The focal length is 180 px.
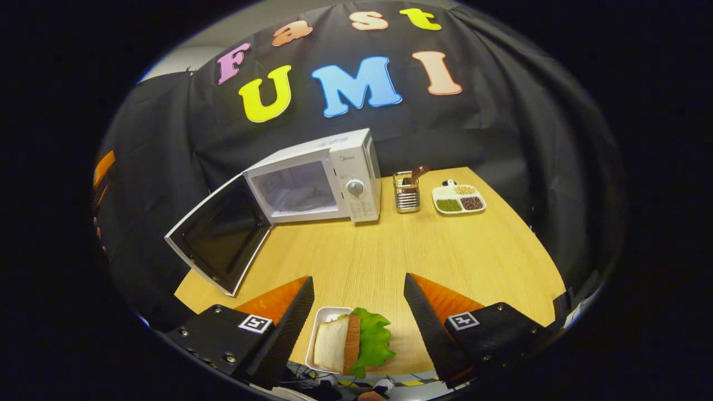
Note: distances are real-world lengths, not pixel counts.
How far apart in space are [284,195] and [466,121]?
0.844 m

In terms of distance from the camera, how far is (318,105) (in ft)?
2.155

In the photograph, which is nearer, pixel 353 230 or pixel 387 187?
pixel 353 230

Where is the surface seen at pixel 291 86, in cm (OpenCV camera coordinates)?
(-30.7, -61.5, 60.2)

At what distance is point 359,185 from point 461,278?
0.336 meters

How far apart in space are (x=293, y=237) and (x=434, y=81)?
902 mm

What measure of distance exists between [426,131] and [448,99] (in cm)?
21.4

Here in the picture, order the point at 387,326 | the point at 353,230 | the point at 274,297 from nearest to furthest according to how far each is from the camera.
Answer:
the point at 274,297
the point at 387,326
the point at 353,230

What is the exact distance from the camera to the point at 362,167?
413 millimetres

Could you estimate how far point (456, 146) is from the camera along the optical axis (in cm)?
67.7

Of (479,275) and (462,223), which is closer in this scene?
(479,275)

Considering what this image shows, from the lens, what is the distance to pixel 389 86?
0.590 metres

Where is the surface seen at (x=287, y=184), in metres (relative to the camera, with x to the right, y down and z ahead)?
(-0.251, -0.080, 0.586)

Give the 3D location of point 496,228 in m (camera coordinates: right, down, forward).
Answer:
(0.353, 0.070, 0.351)

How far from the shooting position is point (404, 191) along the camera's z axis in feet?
1.602

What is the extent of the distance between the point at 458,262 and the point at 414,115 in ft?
2.160

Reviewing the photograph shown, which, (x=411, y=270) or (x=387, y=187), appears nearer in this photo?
(x=411, y=270)

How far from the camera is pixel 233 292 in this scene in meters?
0.322

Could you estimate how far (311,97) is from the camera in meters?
0.635

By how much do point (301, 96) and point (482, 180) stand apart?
0.864m

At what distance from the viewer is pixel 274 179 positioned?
55.9 cm

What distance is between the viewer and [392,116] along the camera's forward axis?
2.166ft

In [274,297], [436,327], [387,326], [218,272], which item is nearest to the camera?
[436,327]
